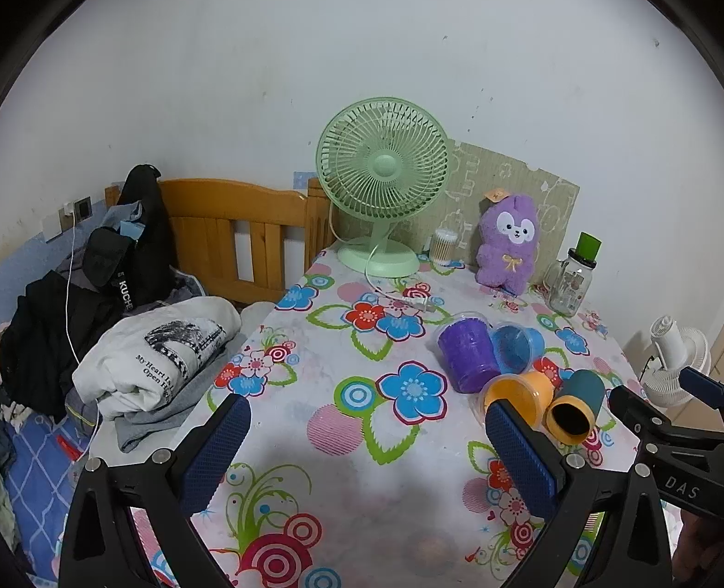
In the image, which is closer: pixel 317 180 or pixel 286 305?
pixel 286 305

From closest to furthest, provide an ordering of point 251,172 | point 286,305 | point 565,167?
1. point 286,305
2. point 565,167
3. point 251,172

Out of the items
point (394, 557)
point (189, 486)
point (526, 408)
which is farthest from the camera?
point (526, 408)

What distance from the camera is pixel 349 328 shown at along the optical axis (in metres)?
0.394

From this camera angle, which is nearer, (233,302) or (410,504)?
(410,504)

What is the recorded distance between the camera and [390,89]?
0.501 meters

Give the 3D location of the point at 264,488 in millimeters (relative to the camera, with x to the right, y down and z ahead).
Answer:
(-85, 163, 189)

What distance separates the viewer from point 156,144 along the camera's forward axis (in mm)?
639

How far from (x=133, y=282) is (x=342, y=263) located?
0.596m

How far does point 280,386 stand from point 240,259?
597 millimetres

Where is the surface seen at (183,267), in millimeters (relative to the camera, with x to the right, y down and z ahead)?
(-596, -100, 814)

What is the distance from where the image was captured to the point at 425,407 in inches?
11.39

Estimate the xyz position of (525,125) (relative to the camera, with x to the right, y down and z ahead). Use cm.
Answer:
(35.7, -38.4, 47.2)

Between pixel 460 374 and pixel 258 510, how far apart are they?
0.252 metres

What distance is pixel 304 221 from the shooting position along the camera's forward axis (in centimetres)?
65.8

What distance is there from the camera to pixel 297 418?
0.851 ft

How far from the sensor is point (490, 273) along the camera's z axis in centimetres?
55.4

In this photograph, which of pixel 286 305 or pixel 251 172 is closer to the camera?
pixel 286 305

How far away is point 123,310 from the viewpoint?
0.565 metres

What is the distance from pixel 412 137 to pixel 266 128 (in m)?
0.413

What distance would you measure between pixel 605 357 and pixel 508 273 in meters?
0.278

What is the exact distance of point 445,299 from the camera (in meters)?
0.499

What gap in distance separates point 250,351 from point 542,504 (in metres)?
0.336
